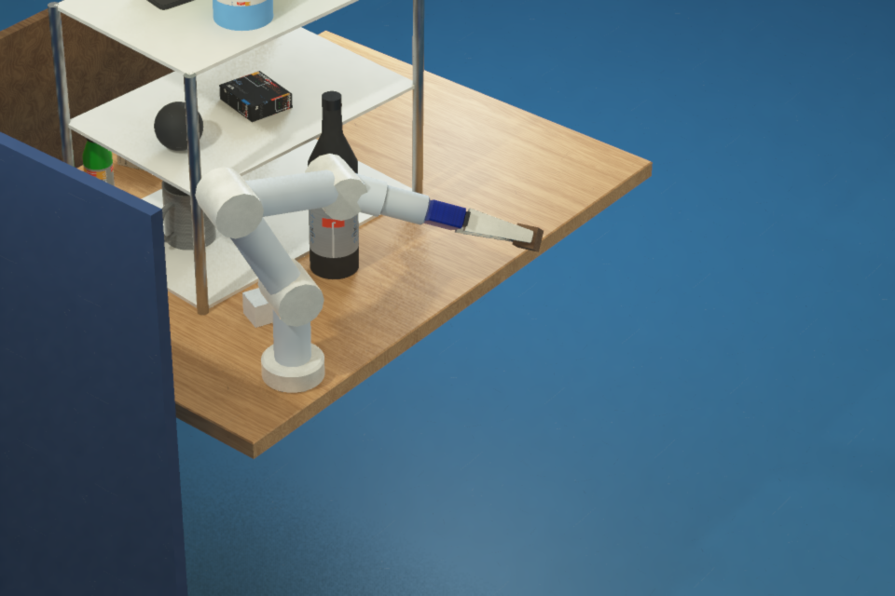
| closer to viewer the block near (256, 308) vs pixel (114, 294) | pixel (114, 294) |
| pixel (353, 364) depth estimate | 3.4 meters |
| the ball near (173, 126) observed depth | 3.5 meters |
